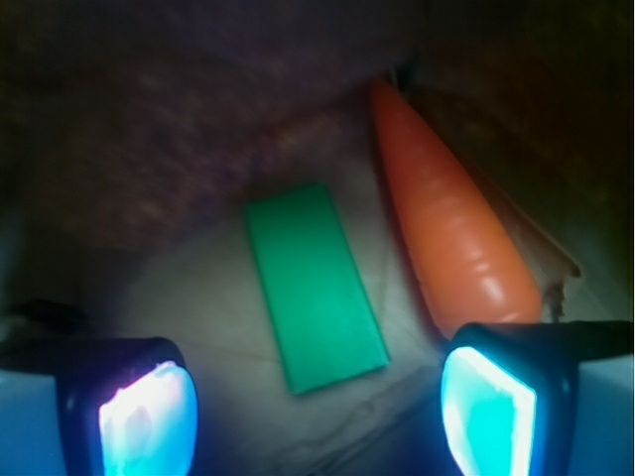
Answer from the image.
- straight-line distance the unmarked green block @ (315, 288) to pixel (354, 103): 2.8 inches
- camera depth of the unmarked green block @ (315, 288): 3.9 inches
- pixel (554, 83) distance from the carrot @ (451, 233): 2.1 inches
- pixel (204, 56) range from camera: 3.5 inches
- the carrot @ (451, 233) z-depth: 3.6 inches
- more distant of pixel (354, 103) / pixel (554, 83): pixel (354, 103)
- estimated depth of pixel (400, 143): 4.1 inches
